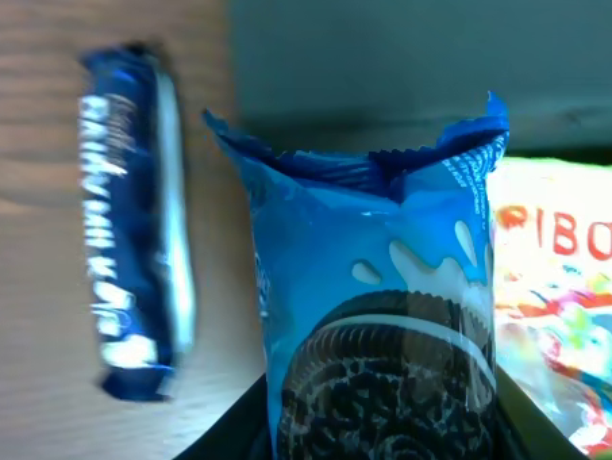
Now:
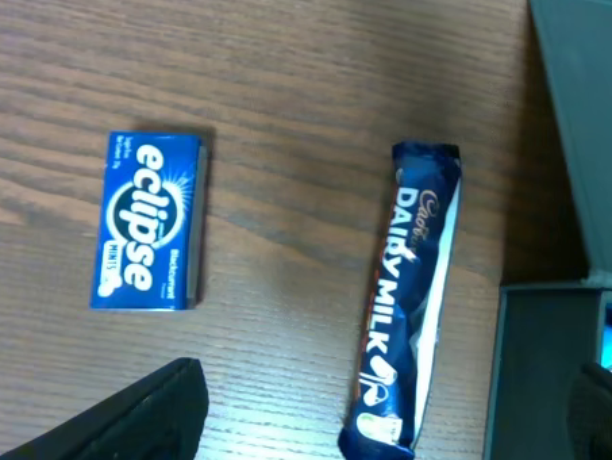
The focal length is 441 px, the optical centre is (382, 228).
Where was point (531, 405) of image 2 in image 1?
hidden
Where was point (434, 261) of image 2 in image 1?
[156, 171]
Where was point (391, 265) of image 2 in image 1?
[93, 185]
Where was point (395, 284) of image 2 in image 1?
[106, 205]
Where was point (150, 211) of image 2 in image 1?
out of view
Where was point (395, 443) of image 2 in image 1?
[149, 363]
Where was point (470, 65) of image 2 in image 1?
out of view
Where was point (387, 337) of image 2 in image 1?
[111, 261]
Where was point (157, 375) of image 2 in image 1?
on the gripper
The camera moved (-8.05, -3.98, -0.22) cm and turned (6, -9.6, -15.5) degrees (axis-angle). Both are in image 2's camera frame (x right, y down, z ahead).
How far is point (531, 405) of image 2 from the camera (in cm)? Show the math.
Match in image 1: hidden, so can't triangulate
Estimated depth: about 17.7 cm
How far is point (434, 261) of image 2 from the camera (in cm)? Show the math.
Match in image 1: (156, 171)
Lens distortion: small
Without the rotation = (156, 171) rotated by (-6, 9.6, 15.5) degrees = (259, 175)
Disparity in x = 259 - 434 = -175 px
Pixels from centre = 259 - 382 = -123 px
Depth = (focal length * move right - pixels from centre * move ahead) / disparity = (441 * (-8.05) - (-123) * (-0.22)) / (-175) = (-3550.05 - 27.06) / (-175) = -3577.11 / (-175) = 20.4 cm
